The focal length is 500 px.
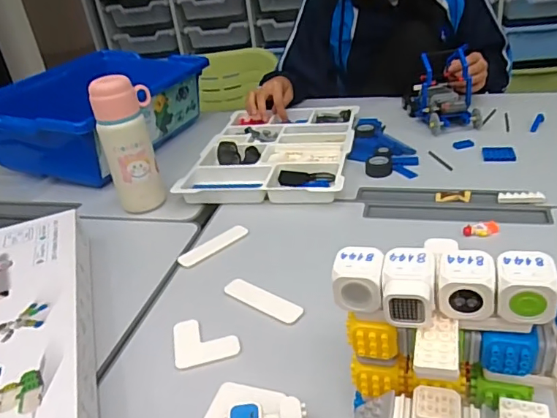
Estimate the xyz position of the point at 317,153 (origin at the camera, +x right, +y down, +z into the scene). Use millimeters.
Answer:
(68, -97, 874)

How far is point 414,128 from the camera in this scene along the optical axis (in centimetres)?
97.1

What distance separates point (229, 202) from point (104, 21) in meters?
1.964

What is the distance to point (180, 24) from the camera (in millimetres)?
2361

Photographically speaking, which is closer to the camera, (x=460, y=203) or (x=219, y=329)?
(x=219, y=329)

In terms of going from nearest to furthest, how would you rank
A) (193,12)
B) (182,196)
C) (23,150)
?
(182,196) → (23,150) → (193,12)

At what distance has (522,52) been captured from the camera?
87.56 inches

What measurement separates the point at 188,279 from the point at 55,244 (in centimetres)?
18.1

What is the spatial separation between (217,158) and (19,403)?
0.538 metres

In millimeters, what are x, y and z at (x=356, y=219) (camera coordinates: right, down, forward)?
(110, 15, 713)

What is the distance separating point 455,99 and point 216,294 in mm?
619

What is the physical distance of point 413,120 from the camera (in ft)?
3.310

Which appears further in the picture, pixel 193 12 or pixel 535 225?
pixel 193 12

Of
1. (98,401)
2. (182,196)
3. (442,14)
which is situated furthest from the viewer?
(442,14)

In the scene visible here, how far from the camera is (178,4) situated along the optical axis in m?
2.324

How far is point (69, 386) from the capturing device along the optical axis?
0.440 metres

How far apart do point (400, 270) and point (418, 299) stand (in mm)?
24

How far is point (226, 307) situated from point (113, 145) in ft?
1.068

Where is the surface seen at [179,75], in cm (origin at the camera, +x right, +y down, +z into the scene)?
(-21.2, -28.6, 108.3)

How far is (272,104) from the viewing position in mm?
1031

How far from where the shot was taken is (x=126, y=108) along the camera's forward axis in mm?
757

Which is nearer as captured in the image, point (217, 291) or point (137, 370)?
point (137, 370)

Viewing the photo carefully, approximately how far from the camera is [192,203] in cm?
81.2
